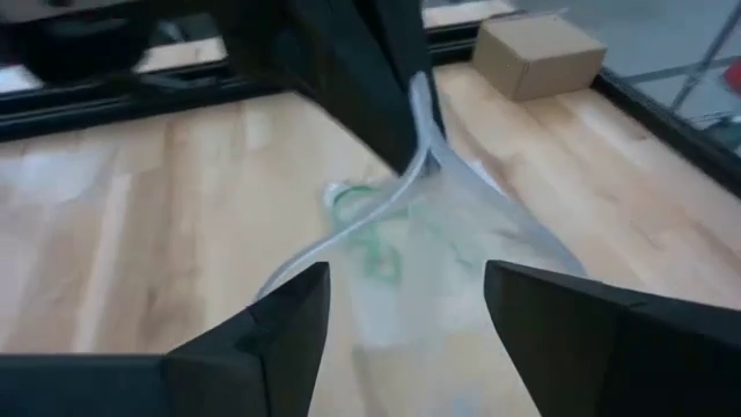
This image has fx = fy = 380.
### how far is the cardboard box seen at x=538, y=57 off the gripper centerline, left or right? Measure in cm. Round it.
right 17

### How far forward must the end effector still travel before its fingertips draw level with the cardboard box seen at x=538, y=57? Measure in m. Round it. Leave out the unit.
0.34

